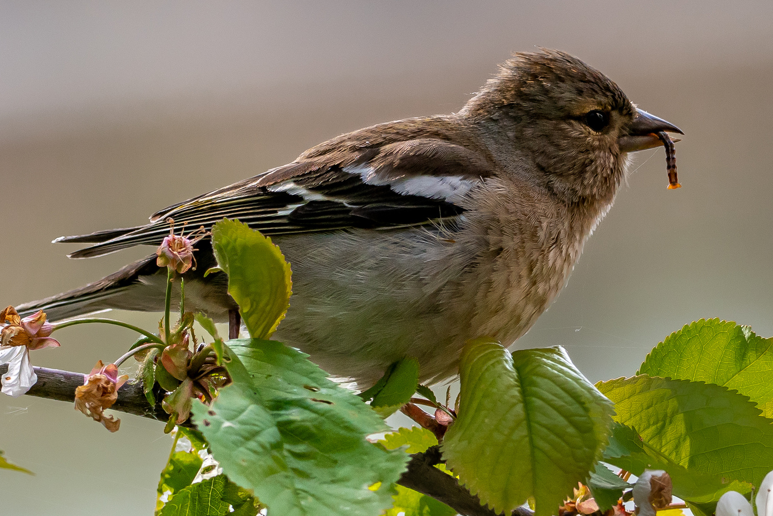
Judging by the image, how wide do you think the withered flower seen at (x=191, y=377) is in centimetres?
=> 1.3 centimetres.
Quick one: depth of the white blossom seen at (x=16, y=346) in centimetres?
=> 19.9 centimetres.
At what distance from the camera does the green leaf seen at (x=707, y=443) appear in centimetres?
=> 19.5 centimetres.
